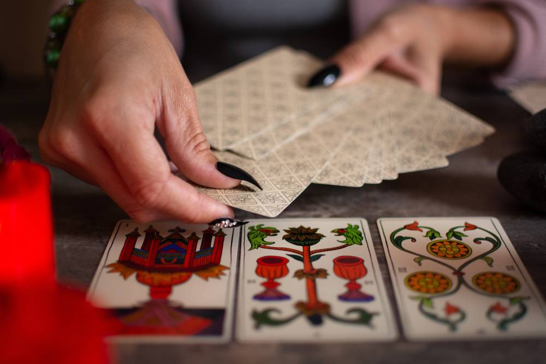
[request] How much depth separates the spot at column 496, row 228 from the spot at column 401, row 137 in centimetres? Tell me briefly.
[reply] Estimated 5.4 centimeters.
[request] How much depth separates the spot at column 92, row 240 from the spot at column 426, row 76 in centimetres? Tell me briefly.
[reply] Estimated 14.5 centimeters.
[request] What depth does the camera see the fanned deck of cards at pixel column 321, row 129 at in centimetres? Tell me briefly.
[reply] About 39.3 centimeters from the camera.
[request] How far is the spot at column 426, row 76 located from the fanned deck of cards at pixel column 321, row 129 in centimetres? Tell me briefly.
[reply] roughly 11.1 centimeters
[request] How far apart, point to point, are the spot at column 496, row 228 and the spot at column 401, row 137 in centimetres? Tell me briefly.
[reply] Best guess: 7.6 centimeters.
